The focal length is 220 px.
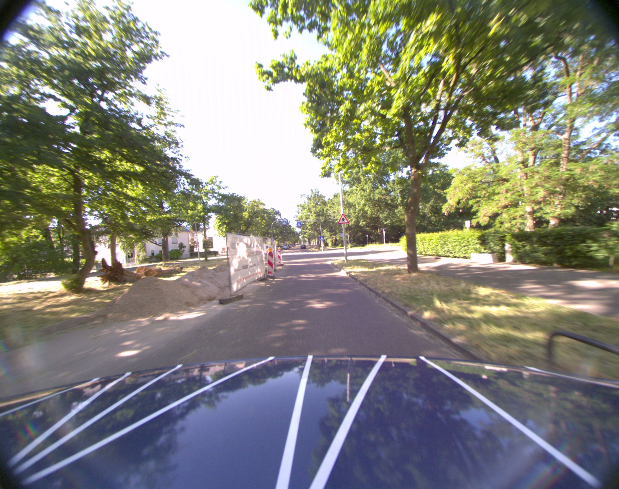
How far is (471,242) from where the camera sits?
10671 mm

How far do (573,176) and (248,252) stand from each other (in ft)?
58.1

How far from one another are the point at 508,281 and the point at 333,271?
8.07m

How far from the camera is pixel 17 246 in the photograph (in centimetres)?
865

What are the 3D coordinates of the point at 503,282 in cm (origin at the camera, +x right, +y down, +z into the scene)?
(587, 106, 660)

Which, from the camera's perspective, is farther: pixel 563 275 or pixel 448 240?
pixel 448 240

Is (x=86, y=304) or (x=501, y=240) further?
(x=501, y=240)

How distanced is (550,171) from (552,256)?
1170 cm

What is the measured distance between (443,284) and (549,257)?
4.35 metres

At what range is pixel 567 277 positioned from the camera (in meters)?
6.39

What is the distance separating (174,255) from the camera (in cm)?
4677

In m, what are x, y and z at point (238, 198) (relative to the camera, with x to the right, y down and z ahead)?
(-9.47, -6.37, 28.60)

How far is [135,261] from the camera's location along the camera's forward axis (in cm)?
4231

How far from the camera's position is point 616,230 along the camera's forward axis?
570 centimetres

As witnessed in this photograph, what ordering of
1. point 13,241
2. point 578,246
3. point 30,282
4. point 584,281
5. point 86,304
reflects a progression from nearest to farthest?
point 584,281 → point 578,246 → point 86,304 → point 13,241 → point 30,282

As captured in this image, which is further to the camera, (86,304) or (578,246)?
(86,304)

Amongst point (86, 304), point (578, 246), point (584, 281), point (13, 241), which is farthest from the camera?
point (13, 241)

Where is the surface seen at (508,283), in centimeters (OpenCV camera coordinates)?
(585, 107, 643)

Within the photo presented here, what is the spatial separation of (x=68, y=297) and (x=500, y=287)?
48.6 feet

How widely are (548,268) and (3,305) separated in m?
19.1

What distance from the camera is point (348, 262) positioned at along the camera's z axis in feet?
54.1

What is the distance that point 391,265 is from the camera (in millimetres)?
12793

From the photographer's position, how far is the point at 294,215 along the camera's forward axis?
6542cm
